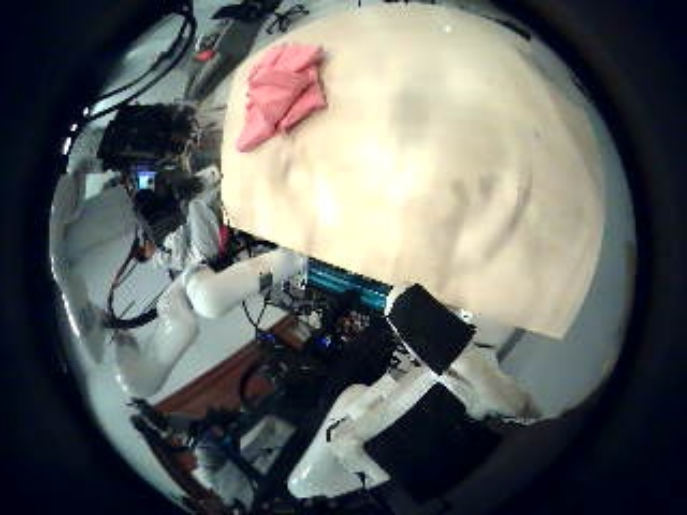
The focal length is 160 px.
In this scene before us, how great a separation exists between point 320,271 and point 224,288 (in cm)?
26.9

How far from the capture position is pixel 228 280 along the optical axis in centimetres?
32.1

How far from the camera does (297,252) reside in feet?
1.585

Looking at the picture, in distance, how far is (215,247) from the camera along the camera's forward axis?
1189mm

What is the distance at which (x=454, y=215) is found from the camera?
22.9 cm

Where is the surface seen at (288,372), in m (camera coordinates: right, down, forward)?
(-0.080, 0.191, 0.216)

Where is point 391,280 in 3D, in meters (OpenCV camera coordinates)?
(0.110, 0.056, 0.324)

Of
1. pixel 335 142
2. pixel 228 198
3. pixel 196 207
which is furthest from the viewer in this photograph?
pixel 196 207

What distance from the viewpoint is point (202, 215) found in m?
1.033

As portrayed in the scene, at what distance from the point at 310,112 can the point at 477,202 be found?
15.11 inches

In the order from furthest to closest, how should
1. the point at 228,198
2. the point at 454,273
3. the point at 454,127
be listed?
the point at 228,198 > the point at 454,273 > the point at 454,127

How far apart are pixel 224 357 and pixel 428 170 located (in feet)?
6.012

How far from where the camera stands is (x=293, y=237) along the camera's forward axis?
1.440 feet

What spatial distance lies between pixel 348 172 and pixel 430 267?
0.241 m

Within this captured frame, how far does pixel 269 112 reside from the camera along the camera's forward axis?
0.881 ft

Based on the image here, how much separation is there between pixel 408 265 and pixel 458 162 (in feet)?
0.666

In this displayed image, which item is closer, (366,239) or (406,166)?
(406,166)

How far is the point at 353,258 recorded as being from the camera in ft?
1.173

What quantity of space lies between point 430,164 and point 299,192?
0.294 metres

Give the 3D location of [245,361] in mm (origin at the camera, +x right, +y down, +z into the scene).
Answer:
(-848, 993, 1173)

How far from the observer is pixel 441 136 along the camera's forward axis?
0.650 ft

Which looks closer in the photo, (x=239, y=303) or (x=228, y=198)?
(x=239, y=303)

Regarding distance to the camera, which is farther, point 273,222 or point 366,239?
point 273,222
